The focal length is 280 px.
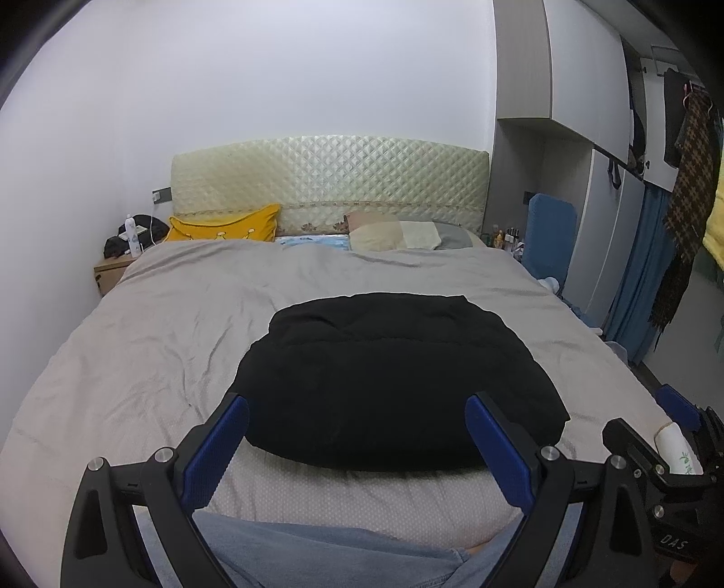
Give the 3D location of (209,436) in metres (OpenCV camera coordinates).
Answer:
(-0.051, 0.042, 0.079)

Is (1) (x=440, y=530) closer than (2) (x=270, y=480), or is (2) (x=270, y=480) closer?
(1) (x=440, y=530)

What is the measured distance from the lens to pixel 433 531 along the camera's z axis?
0.931 ft

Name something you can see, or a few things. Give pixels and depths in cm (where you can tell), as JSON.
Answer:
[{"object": "grey bedspread", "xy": [150, 335], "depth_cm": 60.0}, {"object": "beige pillow", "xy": [397, 235], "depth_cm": 118.1}, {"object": "yellow pillow", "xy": [226, 227], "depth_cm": 117.9}, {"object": "black padded jacket", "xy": [388, 375], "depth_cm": 35.2}, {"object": "wooden nightstand", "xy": [110, 271]}, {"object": "quilted headboard", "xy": [330, 180], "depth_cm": 127.5}]

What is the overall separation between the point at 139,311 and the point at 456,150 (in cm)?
159.1

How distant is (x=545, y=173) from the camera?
1.25 metres

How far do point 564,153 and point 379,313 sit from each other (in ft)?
5.05

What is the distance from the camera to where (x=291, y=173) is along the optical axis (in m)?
1.23

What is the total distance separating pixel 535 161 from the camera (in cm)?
125.5

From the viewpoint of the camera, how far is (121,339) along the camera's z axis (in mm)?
572

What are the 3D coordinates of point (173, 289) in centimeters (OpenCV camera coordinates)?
(-63.6, -8.9, 79.9)

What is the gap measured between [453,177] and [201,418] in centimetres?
150.4

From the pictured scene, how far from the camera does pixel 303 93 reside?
1068 millimetres

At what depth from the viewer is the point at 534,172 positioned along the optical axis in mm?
1293

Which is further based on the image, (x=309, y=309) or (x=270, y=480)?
(x=309, y=309)

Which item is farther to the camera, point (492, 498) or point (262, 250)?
point (262, 250)

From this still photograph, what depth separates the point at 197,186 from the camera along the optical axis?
1172mm

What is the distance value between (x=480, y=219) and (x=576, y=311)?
0.75 metres
